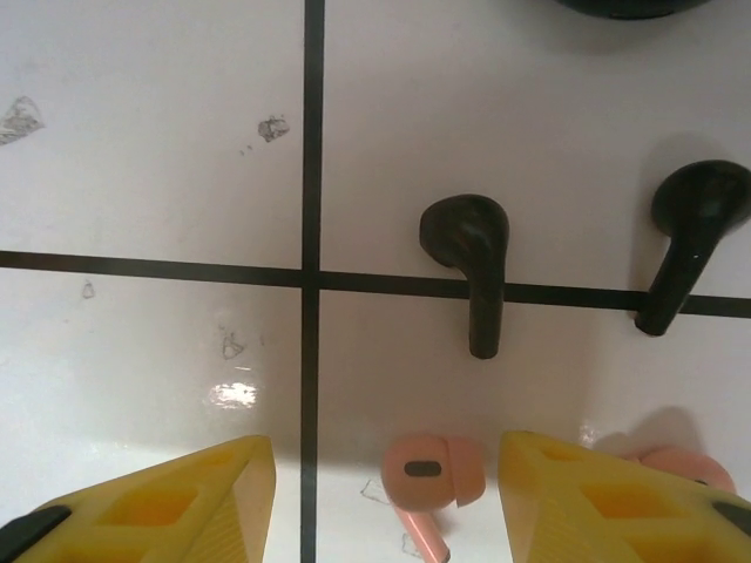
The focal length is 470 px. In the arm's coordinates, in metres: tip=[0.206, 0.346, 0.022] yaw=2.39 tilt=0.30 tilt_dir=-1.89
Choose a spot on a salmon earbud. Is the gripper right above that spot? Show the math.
Salmon earbud: at (425, 475)
Spot straight below the gripper: (387, 446)
Gap right in the picture ≈ 0.008 m
Gap up in the picture ≈ -0.003 m
Picture right, in the arm's axes = (cos(yaw), sin(yaw)) = (cos(2.39), sin(2.39)) = (-0.731, 0.683)
Picture up, in the arm's axes = (-sin(yaw), cos(yaw)) = (-0.683, -0.731)
Move = gap right × picture right + gap up × picture up = 0.008 × (-0.731, 0.683) + (-0.003) × (-0.683, -0.731) = (-0.004, 0.008) m
Target = tip + move = (0.206, 0.346) + (-0.004, 0.008) = (0.202, 0.354) m
Distance to move = √((-0.004)² + 0.008²) = 0.009 m
Lined up (within 0.02 m)? 0.009 < 0.02, so yes
